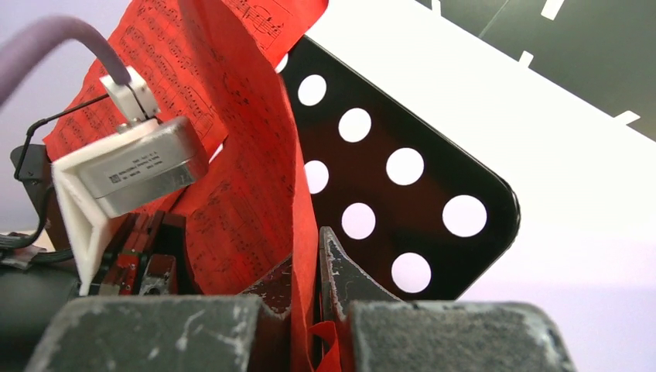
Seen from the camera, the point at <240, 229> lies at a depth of 22 centimeters.
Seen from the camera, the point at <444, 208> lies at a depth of 18 centimeters.
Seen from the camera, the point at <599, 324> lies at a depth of 50 centimeters.
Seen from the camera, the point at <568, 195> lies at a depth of 52 centimeters.
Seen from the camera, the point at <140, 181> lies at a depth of 13 centimeters.
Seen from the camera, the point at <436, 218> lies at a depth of 18 centimeters.
